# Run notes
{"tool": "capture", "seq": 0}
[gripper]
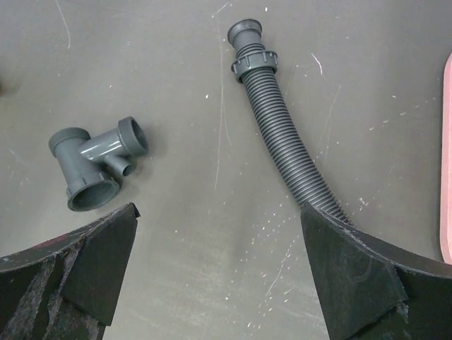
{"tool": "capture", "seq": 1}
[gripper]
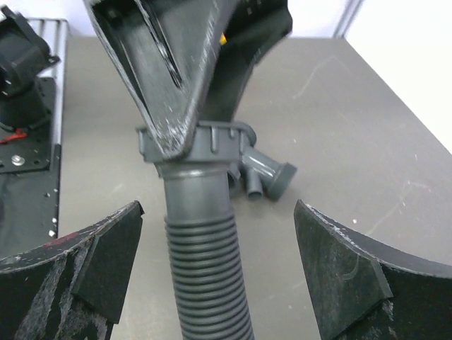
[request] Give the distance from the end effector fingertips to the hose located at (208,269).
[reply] 3.2 centimeters
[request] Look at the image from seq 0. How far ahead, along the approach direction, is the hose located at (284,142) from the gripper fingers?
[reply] 18.4 centimeters
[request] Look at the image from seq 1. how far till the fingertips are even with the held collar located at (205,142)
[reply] 2.4 centimeters
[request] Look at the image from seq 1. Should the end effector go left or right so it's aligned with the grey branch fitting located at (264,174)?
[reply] right
